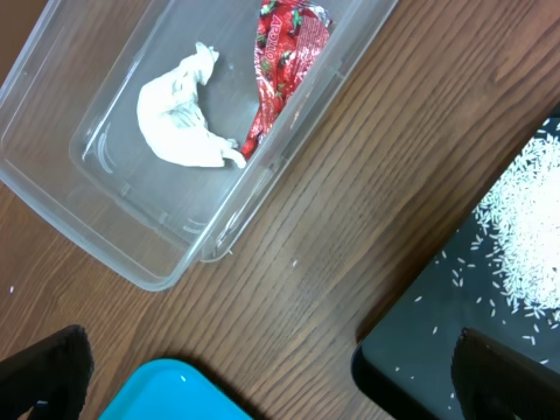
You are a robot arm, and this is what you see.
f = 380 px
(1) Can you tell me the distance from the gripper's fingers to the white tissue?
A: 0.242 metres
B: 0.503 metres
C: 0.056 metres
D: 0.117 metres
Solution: A: 0.242 metres
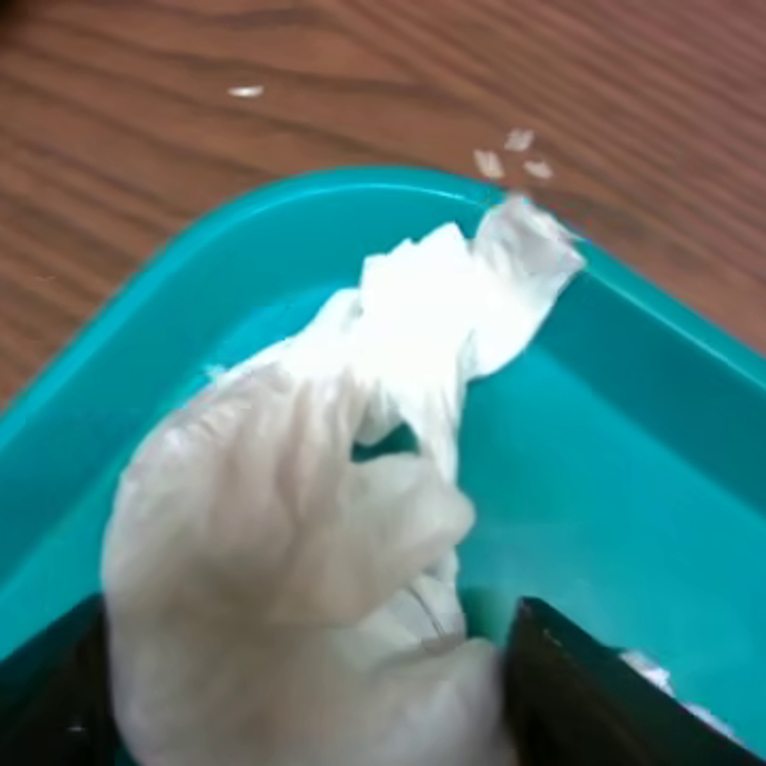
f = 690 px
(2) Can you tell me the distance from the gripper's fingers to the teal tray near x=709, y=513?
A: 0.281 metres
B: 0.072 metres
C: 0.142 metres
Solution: B: 0.072 metres
